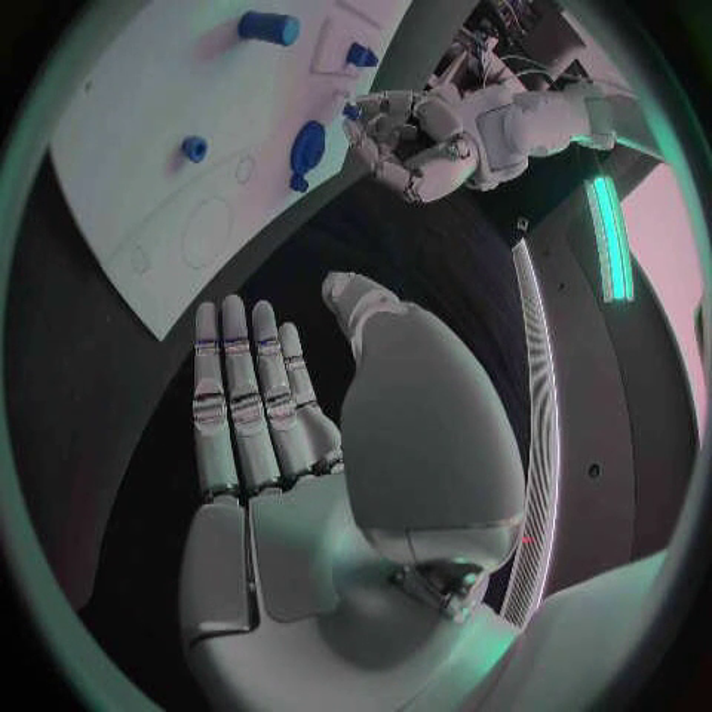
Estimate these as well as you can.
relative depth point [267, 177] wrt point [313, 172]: -8.2cm.
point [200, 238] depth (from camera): 14.7cm.
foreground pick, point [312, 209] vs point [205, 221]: Point [205, 221].
